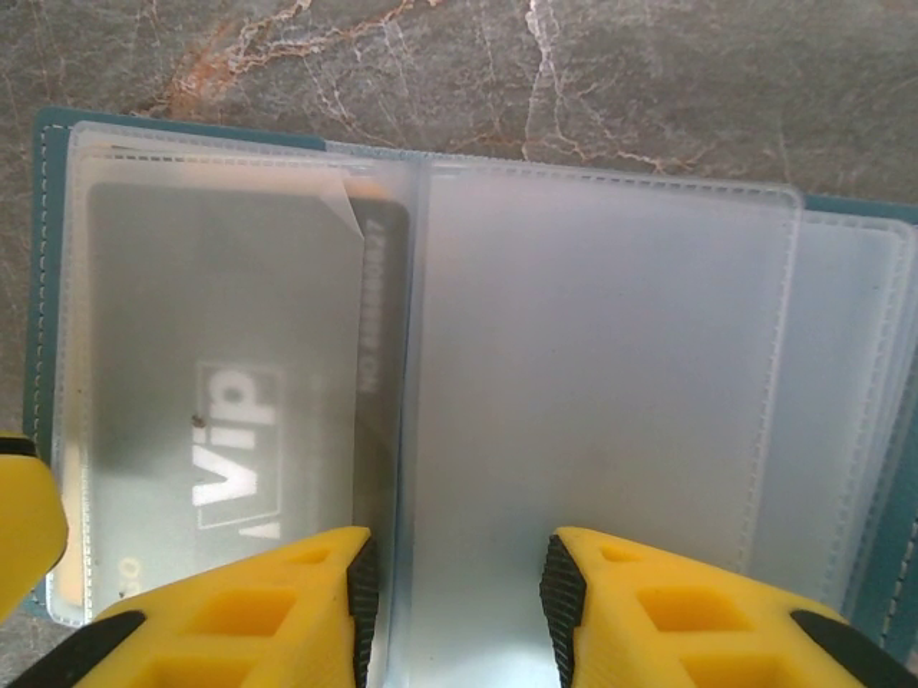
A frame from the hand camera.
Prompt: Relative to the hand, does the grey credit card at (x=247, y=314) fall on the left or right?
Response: left

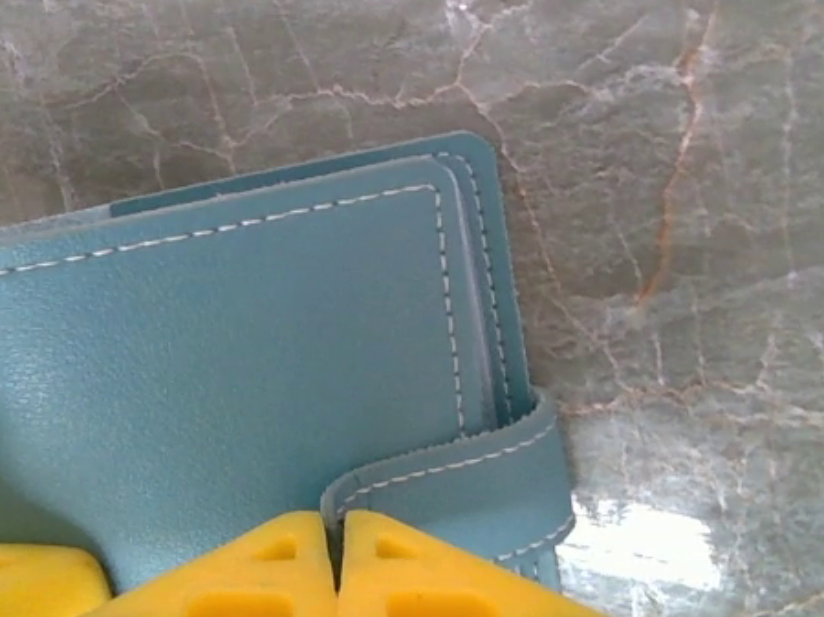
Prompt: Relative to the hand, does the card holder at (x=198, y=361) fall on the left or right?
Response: left

